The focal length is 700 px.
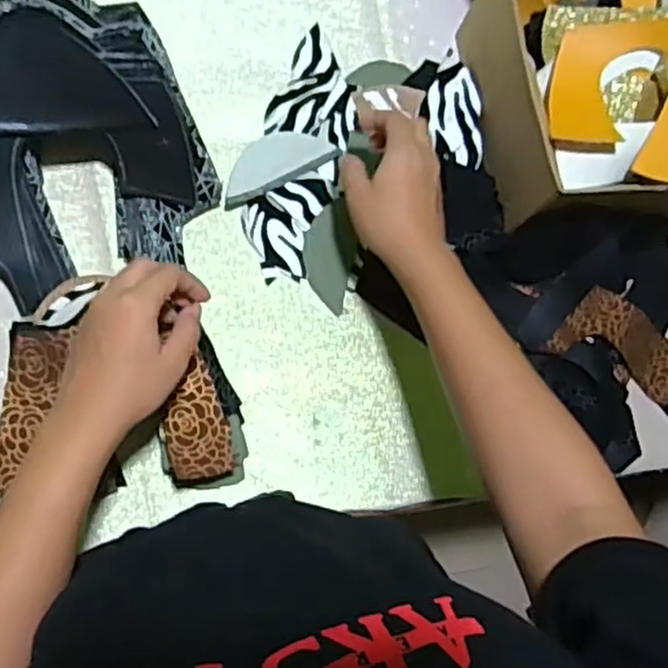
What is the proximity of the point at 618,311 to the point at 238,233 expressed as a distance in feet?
1.100

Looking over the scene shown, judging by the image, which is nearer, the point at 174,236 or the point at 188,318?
the point at 188,318

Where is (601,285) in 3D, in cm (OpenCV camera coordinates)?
(23.5, -4.0, 63.5)

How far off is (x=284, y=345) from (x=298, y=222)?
4.02 inches

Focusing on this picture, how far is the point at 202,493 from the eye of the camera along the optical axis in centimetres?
54.8

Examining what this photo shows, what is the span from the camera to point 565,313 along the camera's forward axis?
24.22 inches

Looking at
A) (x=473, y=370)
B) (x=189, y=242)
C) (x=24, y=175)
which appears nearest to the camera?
(x=473, y=370)

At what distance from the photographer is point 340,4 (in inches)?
25.65

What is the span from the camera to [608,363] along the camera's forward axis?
0.623m

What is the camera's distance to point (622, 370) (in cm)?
62.6

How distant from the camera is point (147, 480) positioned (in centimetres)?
54.4

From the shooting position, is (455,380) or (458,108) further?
(458,108)

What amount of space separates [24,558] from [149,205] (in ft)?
0.986

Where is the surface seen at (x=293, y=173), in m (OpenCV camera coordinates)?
(-0.034, -0.130, 0.605)

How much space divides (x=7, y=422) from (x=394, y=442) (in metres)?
0.301

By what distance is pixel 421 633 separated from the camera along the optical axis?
0.224m

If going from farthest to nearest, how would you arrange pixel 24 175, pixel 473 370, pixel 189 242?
pixel 189 242 > pixel 24 175 > pixel 473 370

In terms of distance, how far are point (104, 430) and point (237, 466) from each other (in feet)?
0.569

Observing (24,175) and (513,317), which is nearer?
(24,175)

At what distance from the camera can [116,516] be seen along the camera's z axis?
0.531 metres

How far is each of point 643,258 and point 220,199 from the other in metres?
0.376

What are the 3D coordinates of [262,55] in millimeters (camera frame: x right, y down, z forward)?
(-62, -233, 633)

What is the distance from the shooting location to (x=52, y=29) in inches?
19.82
